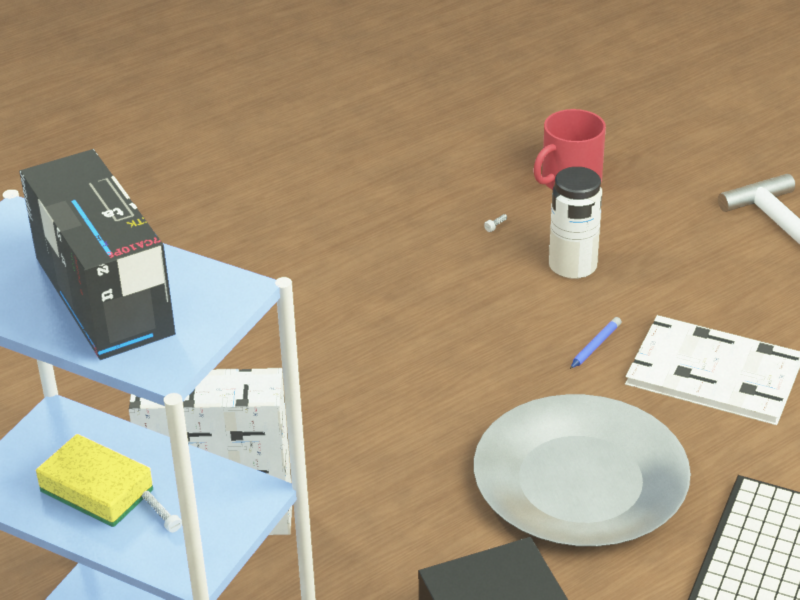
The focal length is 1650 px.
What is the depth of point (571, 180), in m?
2.105
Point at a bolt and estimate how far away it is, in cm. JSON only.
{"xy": [163, 513], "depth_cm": 149.1}
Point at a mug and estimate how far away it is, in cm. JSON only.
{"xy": [570, 144], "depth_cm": 227.7}
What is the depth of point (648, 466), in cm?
188.9
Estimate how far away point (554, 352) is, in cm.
206.0
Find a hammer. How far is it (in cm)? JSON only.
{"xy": [765, 201], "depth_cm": 226.9}
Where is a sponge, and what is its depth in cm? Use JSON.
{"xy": [94, 480], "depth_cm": 150.0}
